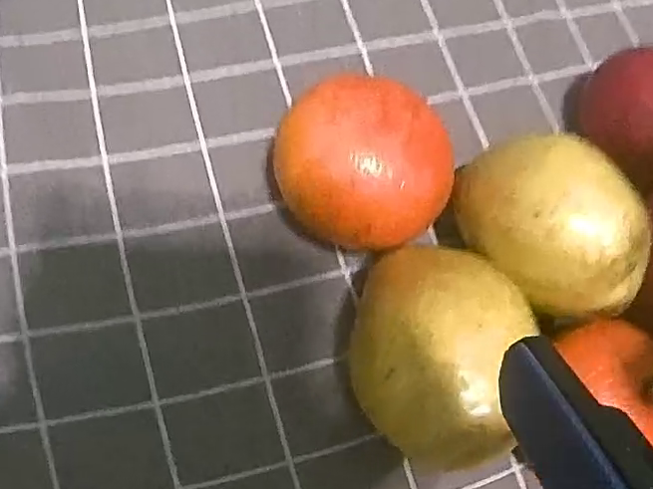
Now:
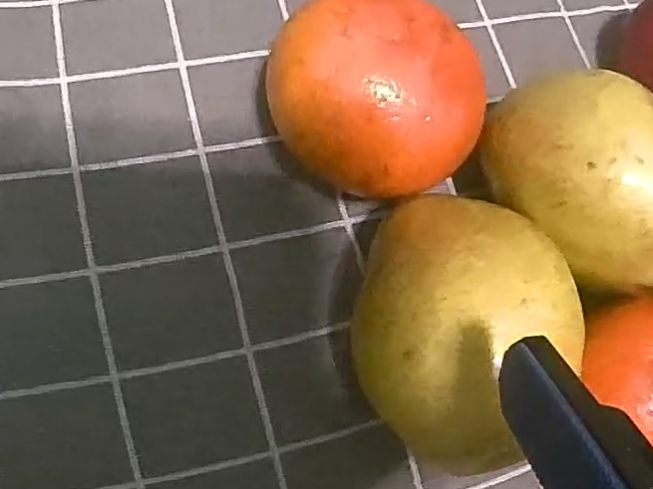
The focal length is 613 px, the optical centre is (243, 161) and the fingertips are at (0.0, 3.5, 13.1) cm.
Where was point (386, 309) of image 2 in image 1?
[373, 338]
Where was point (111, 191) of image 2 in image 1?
[147, 252]
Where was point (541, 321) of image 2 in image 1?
[497, 341]
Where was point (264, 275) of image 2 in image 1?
[277, 316]
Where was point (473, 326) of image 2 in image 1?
[440, 347]
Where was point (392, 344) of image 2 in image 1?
[377, 366]
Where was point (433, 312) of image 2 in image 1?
[408, 337]
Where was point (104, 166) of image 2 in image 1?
[142, 231]
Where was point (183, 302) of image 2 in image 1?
[210, 340]
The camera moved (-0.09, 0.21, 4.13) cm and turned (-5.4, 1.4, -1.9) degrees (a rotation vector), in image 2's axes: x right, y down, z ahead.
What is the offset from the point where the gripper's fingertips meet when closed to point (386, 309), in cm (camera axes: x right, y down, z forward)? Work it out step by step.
Same point in image 1: (373, 338)
Lens distortion: small
Without the rotation = (373, 338) rotated by (5.4, -1.4, 1.9) degrees = (350, 280)
Disparity in x = 350 - 386 = -36 px
Pixels from centre = 350 - 243 = 107 px
Depth = (focal length * move right - pixels from centre * move ahead) / disparity = (613 * (-0.09) - 107 * 4.13) / (-36) = (-55.17 - 441.91) / (-36) = -497.08 / (-36) = 13.8 cm
Right of the camera: about 3.4 cm
Down from the camera: about 3.5 cm
From the fingertips = (right, down, depth) - fingertips = (3.4, 3.5, 13.8) - (0.0, 3.5, 13.1) = (3.4, 0.0, 0.7) cm
Between the fingers? maybe
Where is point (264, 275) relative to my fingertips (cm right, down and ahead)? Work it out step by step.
Same point in image 1: (277, 316)
Lens distortion: too large to triangulate
Depth: about 18.5 cm
Right of the camera = (x - centre x) * depth / focal length = (264 - 243) * 18.5 / 613 = 0.6 cm
Down from the camera = (y - centre y) * depth / focal length = (275 - 161) * 18.5 / 613 = 3.4 cm
From the fingertips = (right, down, depth) - fingertips = (0.6, 3.4, 18.5) - (0.0, 3.5, 13.1) = (0.6, -0.1, 5.4) cm
Between the fingers? no
